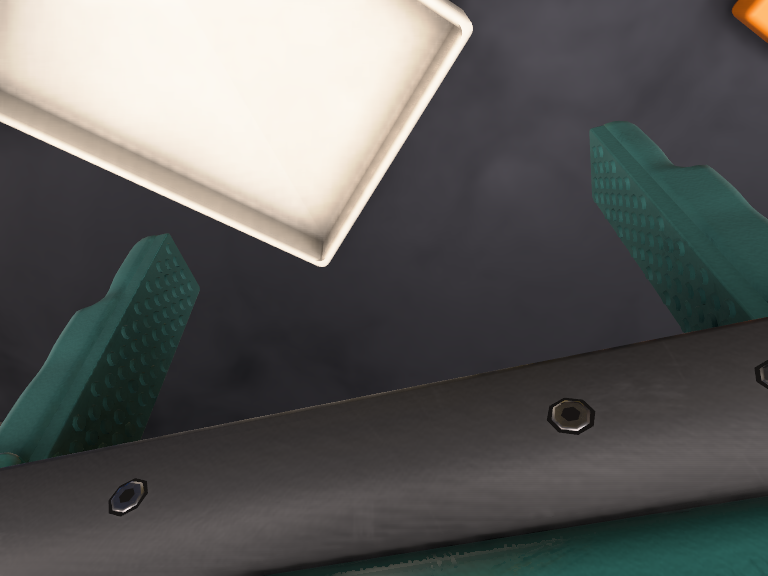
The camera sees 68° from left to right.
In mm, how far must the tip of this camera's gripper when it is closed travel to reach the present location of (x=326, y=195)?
111

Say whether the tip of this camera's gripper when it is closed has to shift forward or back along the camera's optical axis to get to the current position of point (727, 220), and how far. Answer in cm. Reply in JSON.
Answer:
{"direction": "back", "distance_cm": 5.5}

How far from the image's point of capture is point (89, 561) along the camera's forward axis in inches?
2.35

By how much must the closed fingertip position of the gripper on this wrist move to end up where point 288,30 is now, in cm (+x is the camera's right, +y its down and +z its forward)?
(-3.5, -7.9, 6.5)

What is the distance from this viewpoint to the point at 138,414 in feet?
0.399

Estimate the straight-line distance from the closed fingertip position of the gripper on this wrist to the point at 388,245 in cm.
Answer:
12.7

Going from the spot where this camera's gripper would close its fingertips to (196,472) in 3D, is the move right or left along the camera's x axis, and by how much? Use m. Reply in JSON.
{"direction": "left", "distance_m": 0.020}

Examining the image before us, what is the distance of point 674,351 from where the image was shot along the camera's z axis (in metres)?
0.062

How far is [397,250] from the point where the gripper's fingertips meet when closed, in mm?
129

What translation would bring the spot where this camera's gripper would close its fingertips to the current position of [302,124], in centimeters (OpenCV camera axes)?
(-3.3, -4.9, 8.7)

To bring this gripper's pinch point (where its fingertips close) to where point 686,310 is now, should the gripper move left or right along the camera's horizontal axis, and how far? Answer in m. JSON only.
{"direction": "right", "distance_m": 0.055}

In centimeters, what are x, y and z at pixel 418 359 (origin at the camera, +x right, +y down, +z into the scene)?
(2.0, 4.1, 32.3)

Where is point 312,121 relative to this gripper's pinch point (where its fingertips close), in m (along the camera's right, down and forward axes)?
(-0.028, -0.050, 0.086)

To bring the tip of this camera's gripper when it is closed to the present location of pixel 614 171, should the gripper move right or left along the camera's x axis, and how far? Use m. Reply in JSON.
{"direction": "right", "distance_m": 0.052}

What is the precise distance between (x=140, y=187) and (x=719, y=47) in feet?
0.826

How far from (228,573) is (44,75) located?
0.236 m

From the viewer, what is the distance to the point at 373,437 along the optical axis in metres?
0.063

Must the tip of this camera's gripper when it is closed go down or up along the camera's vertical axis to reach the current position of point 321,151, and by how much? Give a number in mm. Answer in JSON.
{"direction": "up", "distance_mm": 39}

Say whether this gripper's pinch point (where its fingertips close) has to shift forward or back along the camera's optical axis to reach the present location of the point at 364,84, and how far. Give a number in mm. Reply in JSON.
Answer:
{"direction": "forward", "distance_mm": 77}

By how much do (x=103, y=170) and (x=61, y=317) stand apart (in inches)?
3.77
